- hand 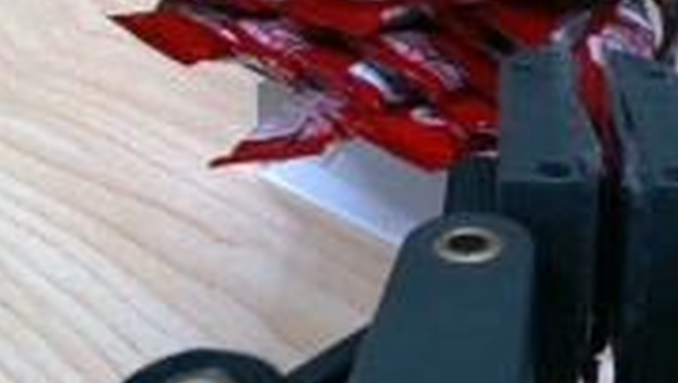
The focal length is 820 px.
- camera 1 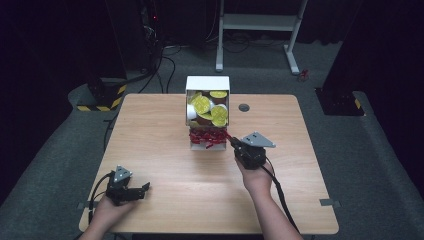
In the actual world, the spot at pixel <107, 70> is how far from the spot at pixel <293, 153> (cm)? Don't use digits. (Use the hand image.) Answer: twenty-one centimetres
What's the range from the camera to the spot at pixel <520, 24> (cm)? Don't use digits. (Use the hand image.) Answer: seventeen centimetres
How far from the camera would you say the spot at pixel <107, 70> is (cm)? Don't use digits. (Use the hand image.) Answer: thirty-six centimetres
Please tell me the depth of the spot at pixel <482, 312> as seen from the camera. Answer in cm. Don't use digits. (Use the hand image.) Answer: seven centimetres
